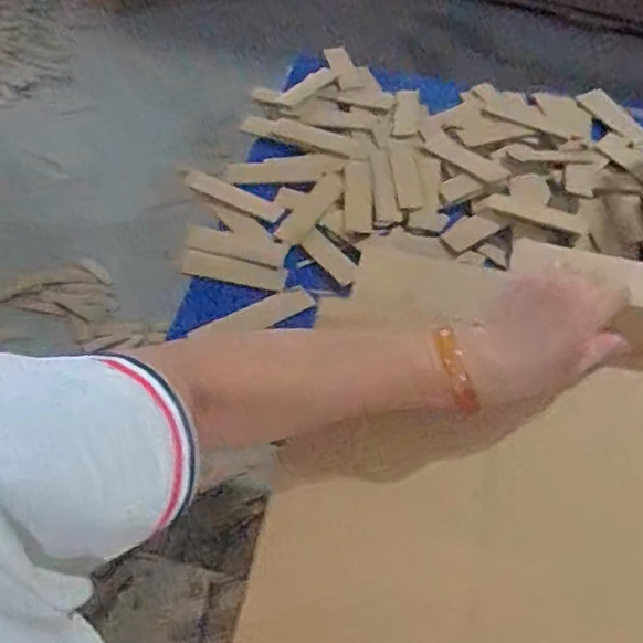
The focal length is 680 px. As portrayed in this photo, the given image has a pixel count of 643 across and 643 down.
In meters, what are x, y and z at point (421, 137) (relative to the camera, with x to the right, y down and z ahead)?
(0.149, -0.272, 0.992)

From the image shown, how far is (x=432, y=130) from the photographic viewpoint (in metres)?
1.04

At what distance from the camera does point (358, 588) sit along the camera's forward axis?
454 mm

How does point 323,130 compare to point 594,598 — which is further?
point 323,130

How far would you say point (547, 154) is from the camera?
99.8cm

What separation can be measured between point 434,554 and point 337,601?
71 millimetres

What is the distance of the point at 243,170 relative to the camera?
0.99 m

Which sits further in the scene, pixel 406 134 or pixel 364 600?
pixel 406 134

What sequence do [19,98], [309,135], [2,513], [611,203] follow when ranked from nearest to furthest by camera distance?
[2,513] → [611,203] → [309,135] → [19,98]

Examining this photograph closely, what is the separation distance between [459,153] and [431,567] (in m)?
0.67

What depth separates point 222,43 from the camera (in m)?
1.72

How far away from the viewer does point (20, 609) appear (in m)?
0.20

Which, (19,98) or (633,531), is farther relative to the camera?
(19,98)

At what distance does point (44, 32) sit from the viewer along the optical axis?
7.968 feet

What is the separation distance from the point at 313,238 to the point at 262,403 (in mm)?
509

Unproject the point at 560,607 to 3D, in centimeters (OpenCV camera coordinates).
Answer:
(15.7, 18.6, 44.2)

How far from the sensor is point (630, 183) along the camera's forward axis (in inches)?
38.74

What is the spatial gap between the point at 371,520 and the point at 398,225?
552 mm

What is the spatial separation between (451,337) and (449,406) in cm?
4.6

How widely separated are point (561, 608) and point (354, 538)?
0.14m

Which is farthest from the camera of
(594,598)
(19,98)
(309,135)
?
(19,98)

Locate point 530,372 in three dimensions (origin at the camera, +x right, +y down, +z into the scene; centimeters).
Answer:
(14.0, 3.4, 44.7)

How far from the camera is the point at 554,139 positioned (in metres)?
1.02
